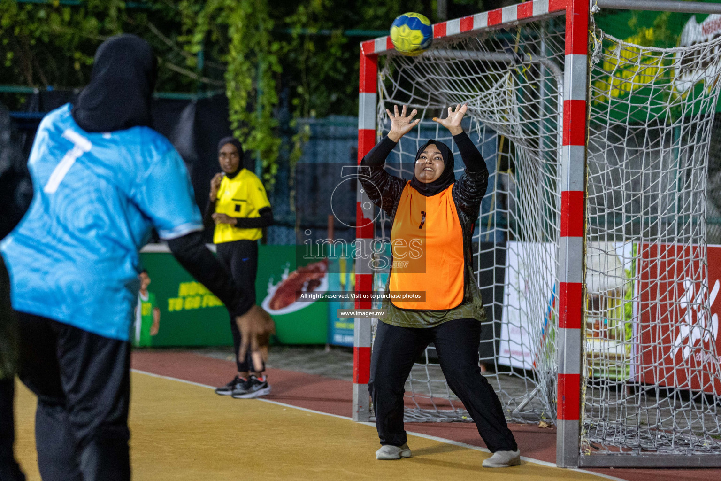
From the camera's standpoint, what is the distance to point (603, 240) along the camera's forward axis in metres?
15.4

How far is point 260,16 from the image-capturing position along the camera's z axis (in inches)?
982

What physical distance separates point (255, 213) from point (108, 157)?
9.18m

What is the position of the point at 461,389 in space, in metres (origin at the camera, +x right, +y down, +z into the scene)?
(0.64, 0.94, 10.21)

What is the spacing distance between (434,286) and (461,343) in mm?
426

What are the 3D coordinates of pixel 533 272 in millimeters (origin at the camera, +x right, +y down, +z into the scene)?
(1539, 282, 14391)

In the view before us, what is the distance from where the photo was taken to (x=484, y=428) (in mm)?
10281

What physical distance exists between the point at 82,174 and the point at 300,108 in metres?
20.7

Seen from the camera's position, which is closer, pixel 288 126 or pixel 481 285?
pixel 481 285

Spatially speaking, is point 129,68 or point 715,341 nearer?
point 129,68

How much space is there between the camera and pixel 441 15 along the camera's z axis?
81.2ft

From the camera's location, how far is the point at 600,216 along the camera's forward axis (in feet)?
64.0

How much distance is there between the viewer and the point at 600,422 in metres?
12.2

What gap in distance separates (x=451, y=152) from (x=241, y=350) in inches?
195

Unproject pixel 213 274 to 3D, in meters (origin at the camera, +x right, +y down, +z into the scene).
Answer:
(-0.57, 0.13, 6.27)

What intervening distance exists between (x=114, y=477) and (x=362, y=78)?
26.5 feet

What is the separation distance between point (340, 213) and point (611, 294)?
935 cm

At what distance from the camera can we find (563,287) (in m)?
10.3

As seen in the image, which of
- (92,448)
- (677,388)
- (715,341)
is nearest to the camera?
(92,448)

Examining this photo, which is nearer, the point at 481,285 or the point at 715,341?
the point at 715,341

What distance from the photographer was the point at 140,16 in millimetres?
28781

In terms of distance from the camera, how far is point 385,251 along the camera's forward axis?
1794 centimetres

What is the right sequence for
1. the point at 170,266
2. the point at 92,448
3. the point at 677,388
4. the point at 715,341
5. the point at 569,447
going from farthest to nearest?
the point at 170,266, the point at 715,341, the point at 677,388, the point at 569,447, the point at 92,448
